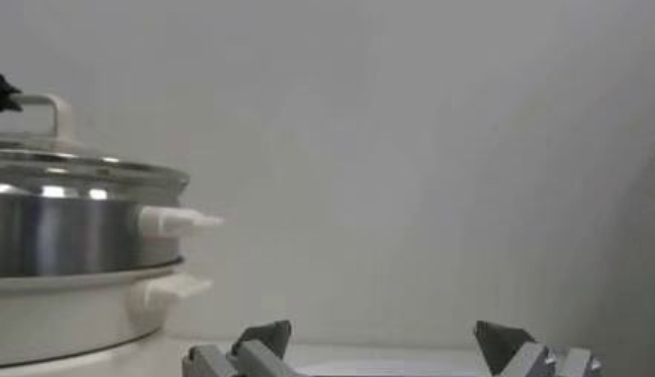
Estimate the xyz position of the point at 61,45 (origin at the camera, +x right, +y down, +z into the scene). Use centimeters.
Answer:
(-39.0, -21.0, 75.4)

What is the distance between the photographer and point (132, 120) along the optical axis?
2.475ft

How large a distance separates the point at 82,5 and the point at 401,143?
515mm

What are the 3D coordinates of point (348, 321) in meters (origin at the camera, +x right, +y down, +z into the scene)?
(0.034, 0.211, 0.761)

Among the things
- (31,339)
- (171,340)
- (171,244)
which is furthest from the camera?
(171,340)

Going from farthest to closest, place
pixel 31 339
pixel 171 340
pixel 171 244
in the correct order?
1. pixel 171 340
2. pixel 171 244
3. pixel 31 339

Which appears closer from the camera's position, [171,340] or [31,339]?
[31,339]

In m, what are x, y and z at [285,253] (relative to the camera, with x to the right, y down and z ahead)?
(-0.063, 0.101, 0.759)

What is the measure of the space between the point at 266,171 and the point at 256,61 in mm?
166

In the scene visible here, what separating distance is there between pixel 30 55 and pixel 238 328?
0.508 metres

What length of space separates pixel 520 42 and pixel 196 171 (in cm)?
55.1

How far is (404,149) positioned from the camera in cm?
76.7

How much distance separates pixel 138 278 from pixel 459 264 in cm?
52.5

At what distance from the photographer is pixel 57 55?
754 mm

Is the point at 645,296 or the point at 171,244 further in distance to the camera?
the point at 645,296

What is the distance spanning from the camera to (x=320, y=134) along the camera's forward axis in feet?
2.496

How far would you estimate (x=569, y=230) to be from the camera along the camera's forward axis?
780 millimetres

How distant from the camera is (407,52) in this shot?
767 millimetres

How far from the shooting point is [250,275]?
75.7 centimetres

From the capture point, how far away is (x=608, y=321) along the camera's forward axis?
78.4 cm

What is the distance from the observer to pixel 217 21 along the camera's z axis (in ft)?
2.477

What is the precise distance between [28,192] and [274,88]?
0.468m
